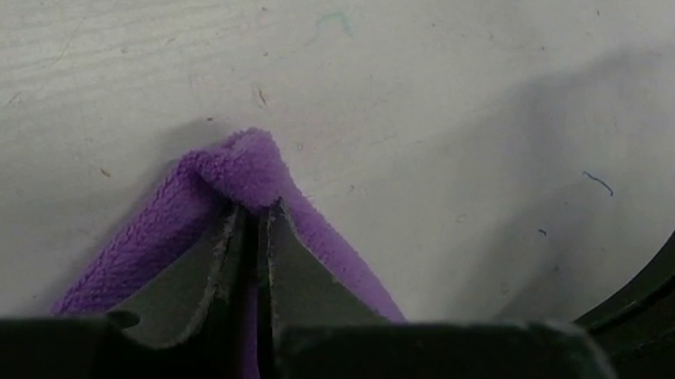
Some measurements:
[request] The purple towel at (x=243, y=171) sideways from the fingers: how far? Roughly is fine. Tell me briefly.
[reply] Best guess: 4 mm left.
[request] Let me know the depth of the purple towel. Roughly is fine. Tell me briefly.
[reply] Approximately 144 mm.
